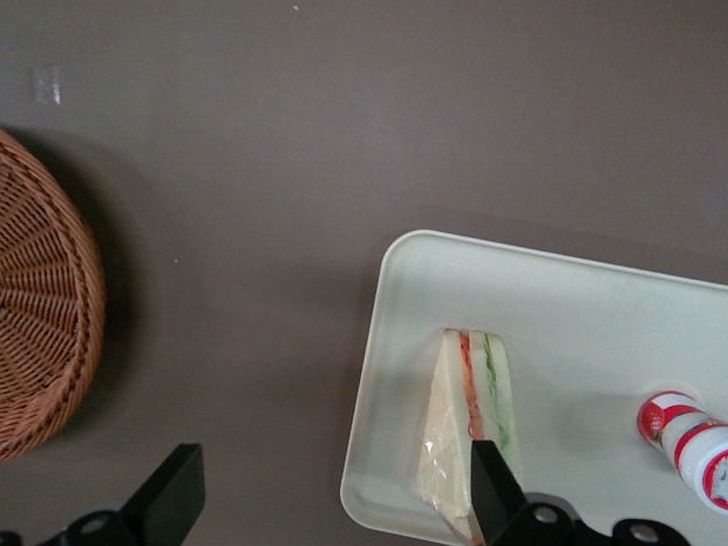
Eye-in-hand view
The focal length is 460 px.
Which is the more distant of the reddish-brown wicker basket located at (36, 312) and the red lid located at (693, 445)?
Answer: The reddish-brown wicker basket.
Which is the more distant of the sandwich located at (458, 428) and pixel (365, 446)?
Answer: Pixel (365, 446).
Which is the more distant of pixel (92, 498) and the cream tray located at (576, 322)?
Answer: Pixel (92, 498).
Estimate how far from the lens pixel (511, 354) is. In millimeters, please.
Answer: Around 369 mm.
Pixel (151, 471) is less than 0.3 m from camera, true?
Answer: No.
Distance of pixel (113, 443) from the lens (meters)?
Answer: Around 0.414 m.
